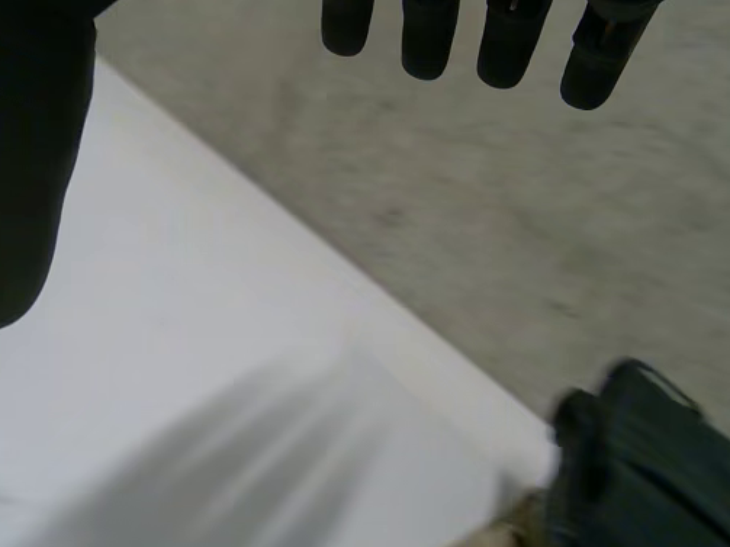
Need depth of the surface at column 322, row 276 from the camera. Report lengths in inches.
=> 22.7 in
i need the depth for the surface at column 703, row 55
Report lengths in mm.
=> 545 mm
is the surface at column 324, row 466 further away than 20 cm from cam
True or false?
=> true
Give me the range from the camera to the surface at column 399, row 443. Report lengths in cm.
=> 40.4 cm
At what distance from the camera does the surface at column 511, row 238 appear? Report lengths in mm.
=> 620 mm
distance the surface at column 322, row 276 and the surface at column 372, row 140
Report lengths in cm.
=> 17.6 cm
